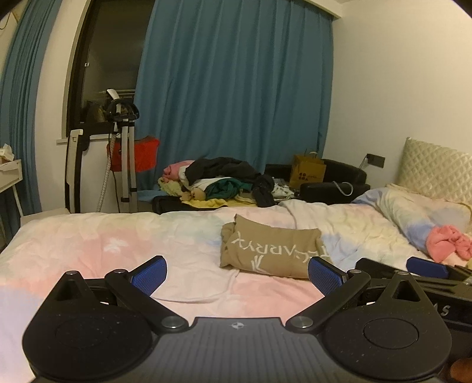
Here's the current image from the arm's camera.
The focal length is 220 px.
How wide must the gripper open to fit around the garment located at (x=227, y=188)?
Roughly 13 centimetres
Can u tell how long the garment located at (x=227, y=188) is
Roughly 26 centimetres
Tell me: the black armchair or the brown paper bag located at (x=307, y=169), which is nearer the camera?
The black armchair
How far back from the lens is the garment located at (x=227, y=188)?
Roughly 137 centimetres
